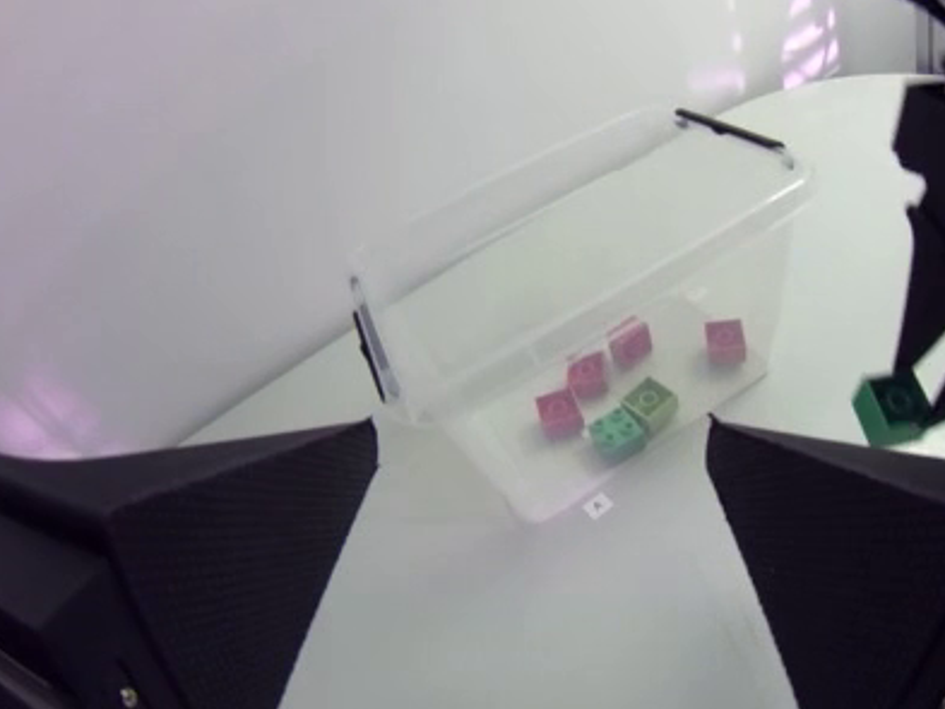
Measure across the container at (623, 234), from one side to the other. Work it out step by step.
Physical size ≈ 23.5 cm
Edge pixels: (531, 161), (673, 437)
Apparent size = sqrt((673 - 531)^2 + (437 - 161)^2) = 310 px
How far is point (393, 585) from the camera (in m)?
0.352
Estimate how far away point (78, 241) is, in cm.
40.8
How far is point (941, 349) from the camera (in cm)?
36.3
